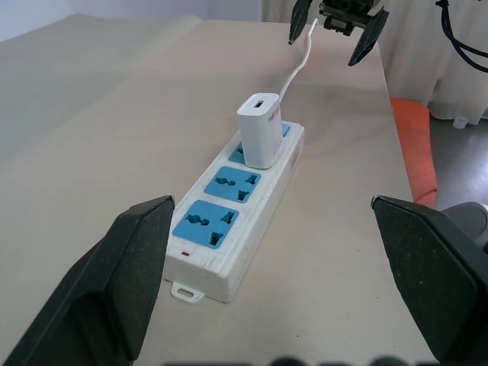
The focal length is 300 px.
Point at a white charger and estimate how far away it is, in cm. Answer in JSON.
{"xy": [260, 114], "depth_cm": 20.4}
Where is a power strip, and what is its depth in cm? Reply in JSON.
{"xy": [223, 216], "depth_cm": 19.9}
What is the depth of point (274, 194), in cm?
22.5
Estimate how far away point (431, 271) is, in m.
0.071
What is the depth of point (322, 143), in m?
0.312
